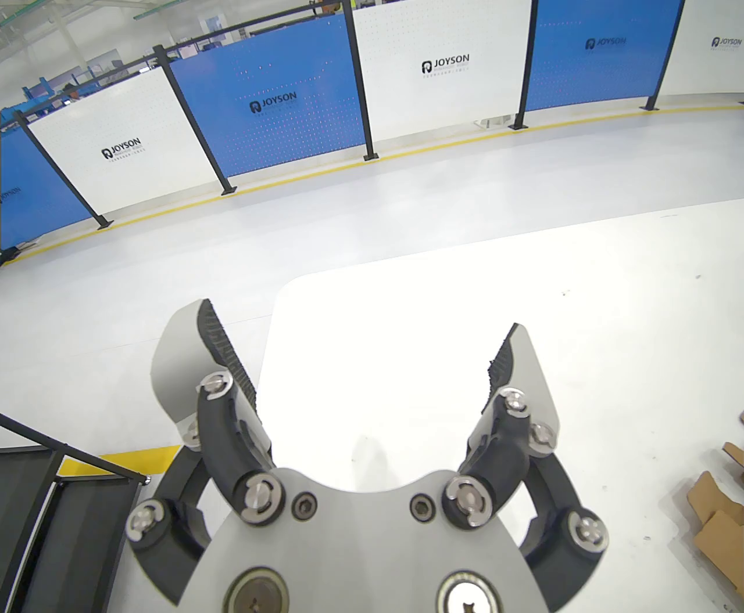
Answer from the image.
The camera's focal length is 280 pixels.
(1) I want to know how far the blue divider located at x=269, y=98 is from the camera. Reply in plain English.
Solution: As far as I can tell, the blue divider located at x=269, y=98 is 2.21 metres from the camera.
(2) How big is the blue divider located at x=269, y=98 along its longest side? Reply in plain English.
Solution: The longest measurement of the blue divider located at x=269, y=98 is around 1.35 metres.
